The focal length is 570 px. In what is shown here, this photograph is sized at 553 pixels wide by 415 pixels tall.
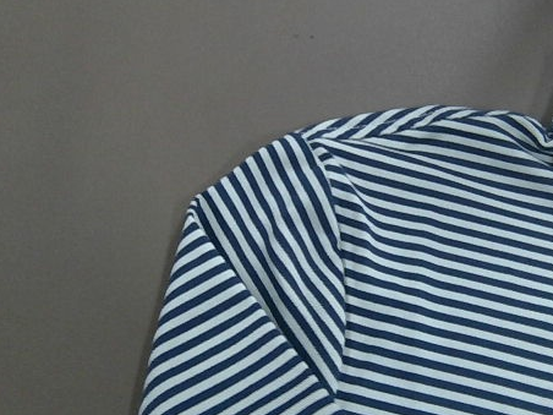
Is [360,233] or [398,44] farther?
[398,44]

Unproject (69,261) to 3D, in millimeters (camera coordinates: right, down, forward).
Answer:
(-78, 20, 216)

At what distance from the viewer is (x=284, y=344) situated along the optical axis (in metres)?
0.196

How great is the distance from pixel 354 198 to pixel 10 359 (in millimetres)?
139

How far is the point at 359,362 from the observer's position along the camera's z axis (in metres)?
0.207

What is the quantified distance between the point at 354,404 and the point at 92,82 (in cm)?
16.8

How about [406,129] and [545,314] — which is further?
[406,129]

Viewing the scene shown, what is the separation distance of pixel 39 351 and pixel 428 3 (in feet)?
0.747

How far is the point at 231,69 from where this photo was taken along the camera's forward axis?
25.2cm

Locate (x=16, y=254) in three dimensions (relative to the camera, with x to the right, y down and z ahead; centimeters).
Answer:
(-9.8, 1.8, 21.5)

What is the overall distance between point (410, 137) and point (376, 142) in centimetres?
1.5

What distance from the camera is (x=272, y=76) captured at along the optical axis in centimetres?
25.2

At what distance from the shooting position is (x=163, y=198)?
22.8 centimetres

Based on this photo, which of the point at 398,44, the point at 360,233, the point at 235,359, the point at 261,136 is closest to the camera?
the point at 235,359

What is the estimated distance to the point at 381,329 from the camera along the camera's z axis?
211 millimetres

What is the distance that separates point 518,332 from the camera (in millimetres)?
216

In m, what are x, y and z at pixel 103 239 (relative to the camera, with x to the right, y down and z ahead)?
(-0.066, 0.012, 0.220)

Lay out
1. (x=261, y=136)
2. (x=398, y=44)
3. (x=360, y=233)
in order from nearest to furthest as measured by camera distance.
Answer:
(x=360, y=233) → (x=261, y=136) → (x=398, y=44)

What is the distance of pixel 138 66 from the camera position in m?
0.249

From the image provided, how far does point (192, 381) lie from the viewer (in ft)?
0.632

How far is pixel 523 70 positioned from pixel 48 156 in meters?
0.213

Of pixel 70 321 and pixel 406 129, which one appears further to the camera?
pixel 406 129

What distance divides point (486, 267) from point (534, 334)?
0.102 feet
